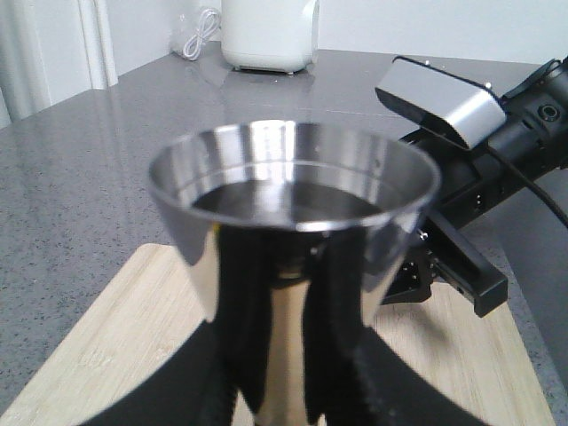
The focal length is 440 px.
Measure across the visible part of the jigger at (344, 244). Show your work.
Real size: about 3.7 cm
Edges: (203, 304), (426, 210)
Apparent size = sqrt((426 - 203)^2 + (304 - 210)^2) = 242 px
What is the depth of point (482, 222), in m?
0.44
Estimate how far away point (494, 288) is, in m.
0.22
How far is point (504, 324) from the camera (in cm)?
29.0
